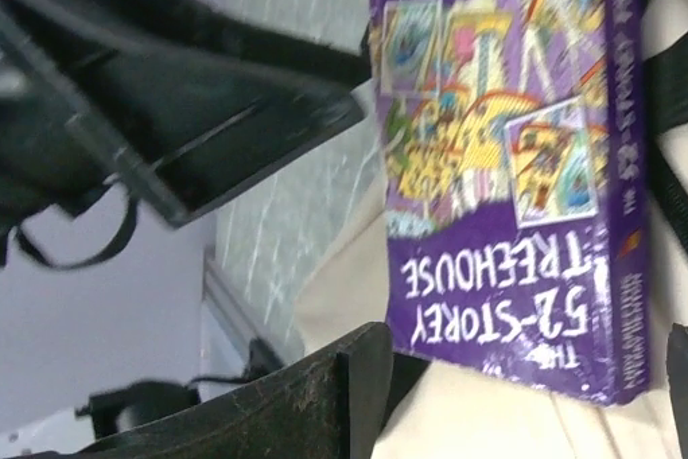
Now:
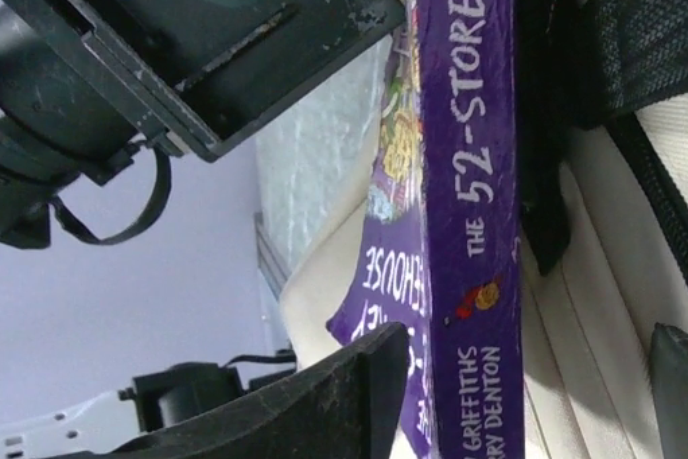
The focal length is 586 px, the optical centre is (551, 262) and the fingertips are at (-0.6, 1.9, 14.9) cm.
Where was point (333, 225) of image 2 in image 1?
[343, 241]
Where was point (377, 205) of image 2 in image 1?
[404, 225]
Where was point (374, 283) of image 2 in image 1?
[425, 289]
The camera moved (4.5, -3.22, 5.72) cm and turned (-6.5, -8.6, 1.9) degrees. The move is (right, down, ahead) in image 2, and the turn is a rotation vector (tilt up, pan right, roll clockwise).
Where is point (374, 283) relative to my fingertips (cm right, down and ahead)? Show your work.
In image 1: (425, 289)
Lens distortion: small
Without the rotation = (425, 289) rotated by (6.5, 8.6, -1.9) degrees = (515, 225)
Shift in x = 515 - 374 = 141 px
Pixels from centre = 515 - 551 = -36 px
Depth = (focal length · move right - pixels from centre · move ahead) / shift = (586 · 4.5 - (-36) · 5.72) / 141 = (2637 - (-205.92)) / 141 = 2842.92 / 141 = 20.2 cm
Right of the camera = (x - centre x) · depth / focal length = (374 - 551) · 20.2 / 586 = -6.1 cm
Down from the camera = (y - centre y) · depth / focal length = (283 - 262) · 20.2 / 586 = 0.7 cm
Offset = (right, down, depth) - fingertips = (-6.1, 0.7, 20.2) - (-0.6, 1.9, 14.9) = (-5.5, -1.2, 5.3) cm
Would closing now pinch that exact spot? no
